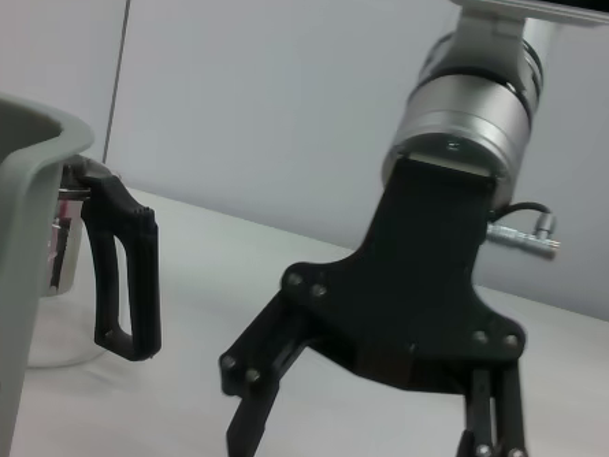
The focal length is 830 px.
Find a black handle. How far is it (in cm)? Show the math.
Pixel: (111, 211)
Edge pixels: (113, 176), (135, 360)
Size in the image = sqrt((135 - 113)^2 + (360 - 176)^2) = 185 px
Actual size ≈ 10.9 cm
Depth = focal length * actual size / size in the image = 830 * 10.9 / 185 = 48.9 cm
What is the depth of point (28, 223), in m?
0.229
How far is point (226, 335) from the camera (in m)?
0.594
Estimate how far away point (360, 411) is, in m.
0.533
